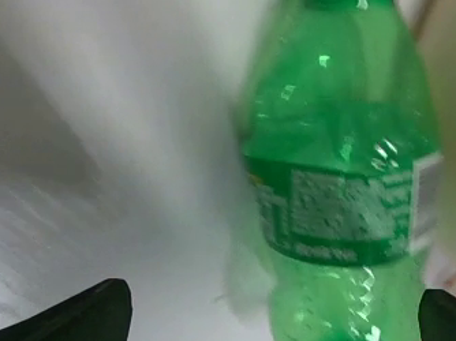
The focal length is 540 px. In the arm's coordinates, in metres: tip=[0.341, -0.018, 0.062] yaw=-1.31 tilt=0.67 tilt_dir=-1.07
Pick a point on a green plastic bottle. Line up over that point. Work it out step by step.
Green plastic bottle: pixel (340, 147)
Going straight down, the gripper lands at: (183, 203)
Error right in the image ≈ 0.027 m
Error up in the image ≈ 0.033 m
Image right, in the arm's axes = (cos(yaw), sin(yaw)) = (cos(-1.31), sin(-1.31)) = (0.258, -0.966)
Image up, in the arm's axes = (-sin(yaw), cos(yaw)) = (0.966, 0.258)
Move = error right * image right + error up * image up = 0.027 * (0.258, -0.966) + 0.033 * (0.966, 0.258) = (0.039, -0.018) m
Target = tip + move = (0.341, -0.018) + (0.039, -0.018) = (0.380, -0.036) m
Length of the move = sqrt(0.039^2 + (-0.018)^2) = 0.043 m
Already lined up (within 0.02 m)? 0.043 >= 0.02, so no
